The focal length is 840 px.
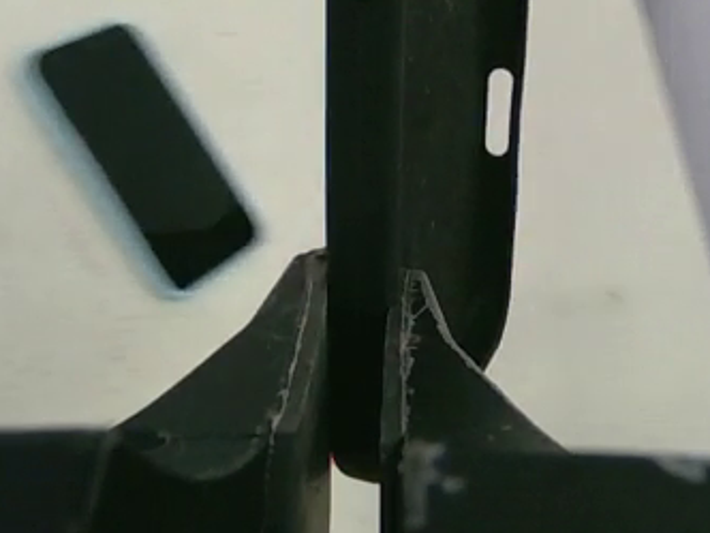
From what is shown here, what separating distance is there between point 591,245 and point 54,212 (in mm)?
442

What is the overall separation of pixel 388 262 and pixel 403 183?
0.01 metres

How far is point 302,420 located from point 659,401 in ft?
2.20

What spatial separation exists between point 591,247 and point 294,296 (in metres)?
0.61

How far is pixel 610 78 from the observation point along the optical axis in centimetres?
79.3

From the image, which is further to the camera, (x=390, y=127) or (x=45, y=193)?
(x=45, y=193)

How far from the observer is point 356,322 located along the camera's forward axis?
120 millimetres

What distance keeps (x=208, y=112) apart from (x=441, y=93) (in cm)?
36.2

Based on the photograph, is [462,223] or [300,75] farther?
[300,75]

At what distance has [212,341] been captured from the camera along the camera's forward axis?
461 millimetres

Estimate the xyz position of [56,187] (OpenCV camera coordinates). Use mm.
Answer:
(-150, -40, 428)

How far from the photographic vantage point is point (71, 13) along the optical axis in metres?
0.46

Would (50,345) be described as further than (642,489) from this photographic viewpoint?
Yes

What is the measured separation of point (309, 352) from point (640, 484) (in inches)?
2.82

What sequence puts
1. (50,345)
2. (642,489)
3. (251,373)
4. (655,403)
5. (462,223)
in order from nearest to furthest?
1. (642,489)
2. (251,373)
3. (462,223)
4. (50,345)
5. (655,403)

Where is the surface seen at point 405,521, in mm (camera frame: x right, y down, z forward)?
(2, 10, 34)

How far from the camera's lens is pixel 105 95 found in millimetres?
448

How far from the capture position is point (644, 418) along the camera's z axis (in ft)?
2.23

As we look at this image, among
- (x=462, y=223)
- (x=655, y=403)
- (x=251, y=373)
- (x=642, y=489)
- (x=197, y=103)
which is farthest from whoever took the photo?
(x=655, y=403)

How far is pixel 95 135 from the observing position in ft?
1.44

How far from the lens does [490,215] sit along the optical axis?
188 mm

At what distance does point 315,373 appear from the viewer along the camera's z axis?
0.10 metres

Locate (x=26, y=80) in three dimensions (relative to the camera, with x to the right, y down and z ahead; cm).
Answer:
(-16.8, -9.6, 43.2)
